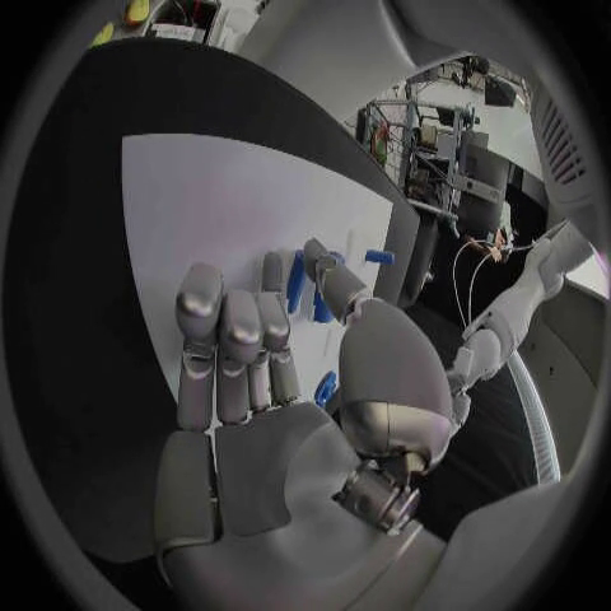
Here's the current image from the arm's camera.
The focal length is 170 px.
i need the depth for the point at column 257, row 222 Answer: 0.122 metres.
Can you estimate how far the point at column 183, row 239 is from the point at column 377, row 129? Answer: 1.712 metres.
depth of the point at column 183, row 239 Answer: 0.089 metres.
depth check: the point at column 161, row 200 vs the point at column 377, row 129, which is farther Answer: The point at column 377, row 129.
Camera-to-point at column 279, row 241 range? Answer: 0.142 metres.
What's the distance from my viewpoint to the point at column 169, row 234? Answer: 0.081 metres.
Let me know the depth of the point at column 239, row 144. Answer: 0.091 metres.
